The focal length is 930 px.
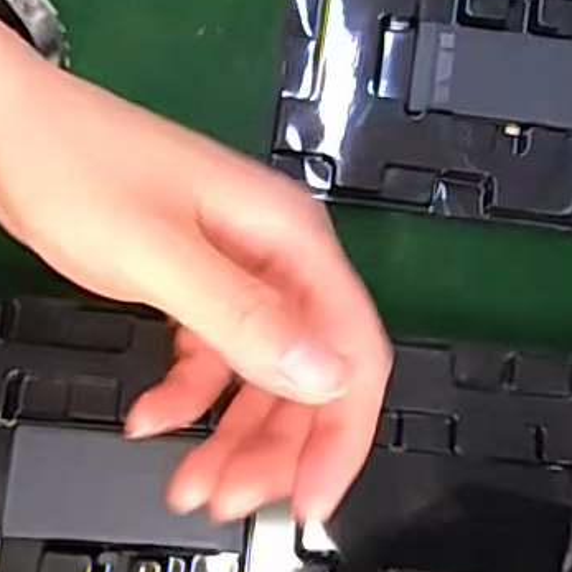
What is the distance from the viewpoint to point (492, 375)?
0.322m

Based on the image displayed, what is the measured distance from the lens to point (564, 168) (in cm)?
34.4

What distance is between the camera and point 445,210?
34.9 centimetres

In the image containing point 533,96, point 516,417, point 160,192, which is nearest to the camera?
point 160,192

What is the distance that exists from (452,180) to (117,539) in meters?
0.169

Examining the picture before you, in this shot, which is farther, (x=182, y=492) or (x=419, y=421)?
(x=419, y=421)

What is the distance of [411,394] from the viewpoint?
1.044 ft

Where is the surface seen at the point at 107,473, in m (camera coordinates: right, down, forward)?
(-0.057, 0.060, 0.321)

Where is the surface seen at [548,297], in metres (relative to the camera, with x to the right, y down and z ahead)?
(0.103, 0.004, 0.358)

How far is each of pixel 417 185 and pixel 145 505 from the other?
0.146 m

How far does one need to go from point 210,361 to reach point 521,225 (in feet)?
0.460

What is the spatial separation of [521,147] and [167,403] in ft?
0.546

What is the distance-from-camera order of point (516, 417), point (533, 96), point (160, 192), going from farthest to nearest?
point (533, 96)
point (516, 417)
point (160, 192)

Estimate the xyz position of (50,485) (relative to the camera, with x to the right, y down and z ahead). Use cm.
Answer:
(-7.5, 6.3, 32.1)

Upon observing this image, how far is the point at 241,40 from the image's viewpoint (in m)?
0.360

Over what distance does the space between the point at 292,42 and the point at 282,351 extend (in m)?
0.176

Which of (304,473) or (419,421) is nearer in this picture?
(304,473)

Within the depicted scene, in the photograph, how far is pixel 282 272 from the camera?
240mm

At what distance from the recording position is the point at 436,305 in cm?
35.6

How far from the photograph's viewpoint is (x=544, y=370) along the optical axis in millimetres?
319

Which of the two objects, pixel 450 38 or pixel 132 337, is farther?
pixel 450 38

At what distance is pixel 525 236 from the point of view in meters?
0.358

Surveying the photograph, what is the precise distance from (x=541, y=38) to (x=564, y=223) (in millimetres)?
74
